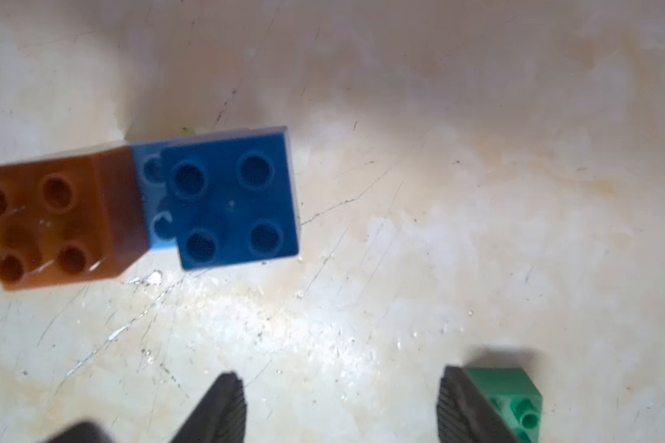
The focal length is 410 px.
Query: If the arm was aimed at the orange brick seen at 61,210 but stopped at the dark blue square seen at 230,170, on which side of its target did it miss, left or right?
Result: right
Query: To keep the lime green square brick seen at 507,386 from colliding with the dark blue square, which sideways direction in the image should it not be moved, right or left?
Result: left
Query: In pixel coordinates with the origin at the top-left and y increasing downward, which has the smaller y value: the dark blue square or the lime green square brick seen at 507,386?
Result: the dark blue square
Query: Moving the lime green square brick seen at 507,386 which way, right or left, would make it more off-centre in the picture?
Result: right
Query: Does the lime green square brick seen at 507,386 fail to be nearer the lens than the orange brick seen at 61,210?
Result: yes
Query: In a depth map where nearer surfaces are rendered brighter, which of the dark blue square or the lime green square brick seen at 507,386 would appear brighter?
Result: the dark blue square
